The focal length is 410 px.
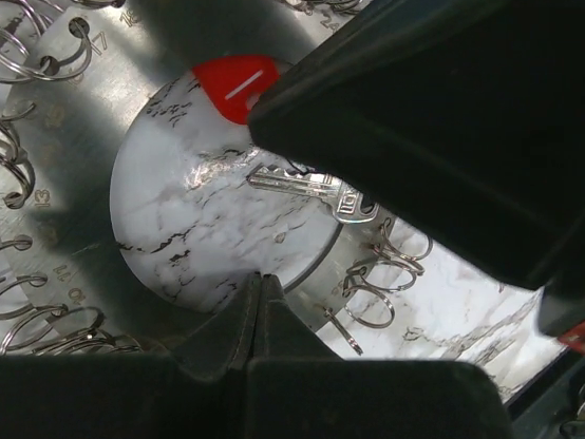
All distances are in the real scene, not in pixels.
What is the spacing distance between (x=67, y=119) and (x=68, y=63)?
0.01 meters

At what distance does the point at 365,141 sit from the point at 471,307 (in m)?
0.18

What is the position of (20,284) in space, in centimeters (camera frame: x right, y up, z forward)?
(-7.6, -1.8, 11.2)

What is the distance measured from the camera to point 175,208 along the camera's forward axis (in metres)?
0.13

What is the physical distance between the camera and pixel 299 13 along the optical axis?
5.01 inches

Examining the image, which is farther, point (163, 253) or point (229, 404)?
point (163, 253)

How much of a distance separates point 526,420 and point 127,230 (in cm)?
34.1

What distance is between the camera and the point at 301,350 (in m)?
0.08

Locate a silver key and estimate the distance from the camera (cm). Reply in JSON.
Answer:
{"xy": [308, 190], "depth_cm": 15.1}

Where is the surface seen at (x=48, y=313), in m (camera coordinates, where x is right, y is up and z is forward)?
(-0.072, -0.028, 0.117)

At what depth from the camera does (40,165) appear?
10.6 centimetres

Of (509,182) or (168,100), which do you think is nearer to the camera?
(509,182)

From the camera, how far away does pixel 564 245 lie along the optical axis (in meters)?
0.07

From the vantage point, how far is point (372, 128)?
0.280ft

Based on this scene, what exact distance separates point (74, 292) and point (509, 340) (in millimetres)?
255

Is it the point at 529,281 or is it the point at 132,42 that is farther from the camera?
the point at 132,42

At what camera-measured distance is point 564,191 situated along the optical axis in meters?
0.07

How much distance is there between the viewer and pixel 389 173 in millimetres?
92
